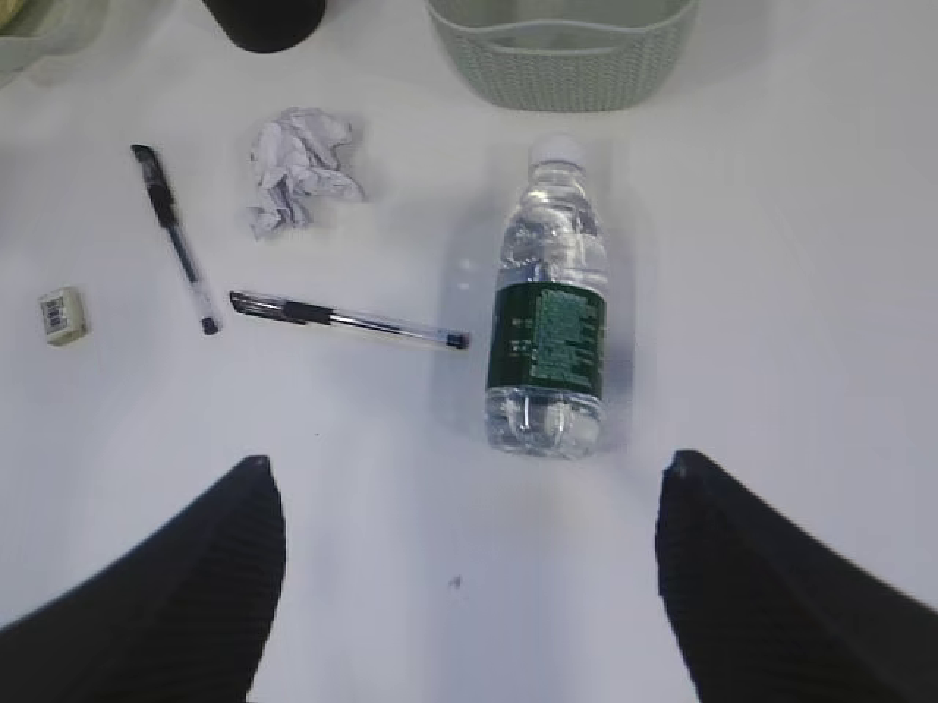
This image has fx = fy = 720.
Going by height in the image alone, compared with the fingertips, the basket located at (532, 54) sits higher.
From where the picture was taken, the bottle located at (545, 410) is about 350 mm away.
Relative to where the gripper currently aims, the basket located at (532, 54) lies 42 mm to the right and 45 mm up.
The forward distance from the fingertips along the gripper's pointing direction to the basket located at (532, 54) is 309 mm.
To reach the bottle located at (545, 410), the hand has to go right.
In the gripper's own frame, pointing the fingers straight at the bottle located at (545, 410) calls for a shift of 43 mm to the right and 110 mm down.
